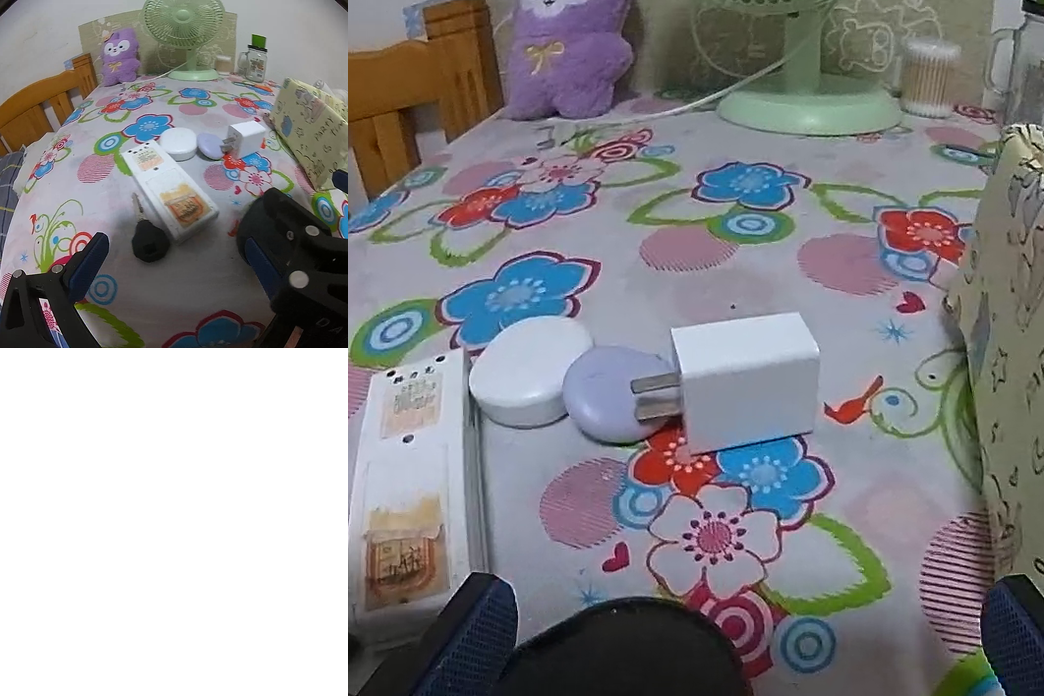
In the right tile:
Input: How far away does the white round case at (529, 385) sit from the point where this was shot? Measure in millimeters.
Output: It's 218 mm away.
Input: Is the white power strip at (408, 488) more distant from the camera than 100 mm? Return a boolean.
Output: true
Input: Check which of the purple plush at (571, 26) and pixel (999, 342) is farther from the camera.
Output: the purple plush at (571, 26)
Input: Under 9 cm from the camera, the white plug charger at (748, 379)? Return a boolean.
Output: false
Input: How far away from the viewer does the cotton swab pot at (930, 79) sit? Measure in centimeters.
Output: Around 51.8 cm.
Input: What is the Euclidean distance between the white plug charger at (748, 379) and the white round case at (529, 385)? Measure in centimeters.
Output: Straight line: 8.3 cm.
